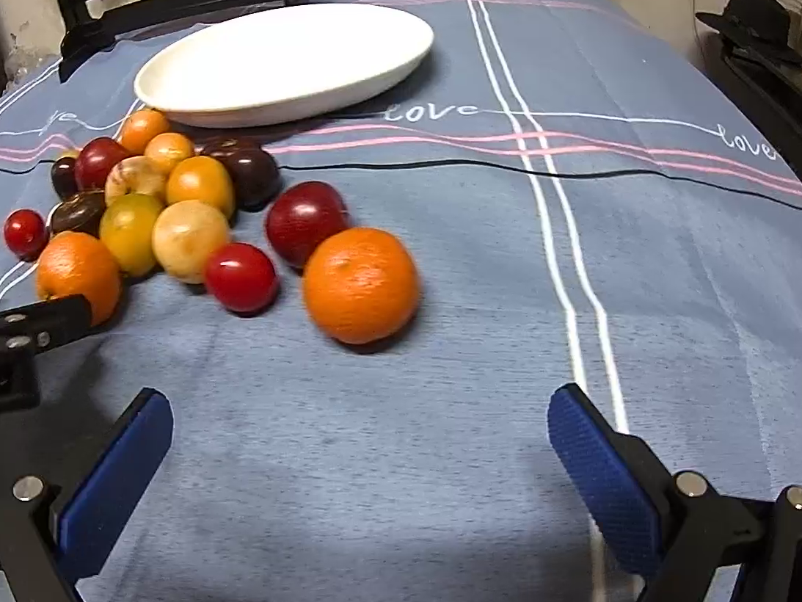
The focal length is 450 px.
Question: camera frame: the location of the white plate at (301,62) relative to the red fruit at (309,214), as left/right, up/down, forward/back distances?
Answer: 3.3 centimeters to the left, 16.0 centimeters up and 19.0 centimeters forward

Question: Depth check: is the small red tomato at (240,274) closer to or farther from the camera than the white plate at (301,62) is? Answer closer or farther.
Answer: closer

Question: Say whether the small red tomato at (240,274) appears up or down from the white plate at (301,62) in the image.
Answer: down

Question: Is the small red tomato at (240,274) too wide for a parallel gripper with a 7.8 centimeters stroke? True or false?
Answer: false

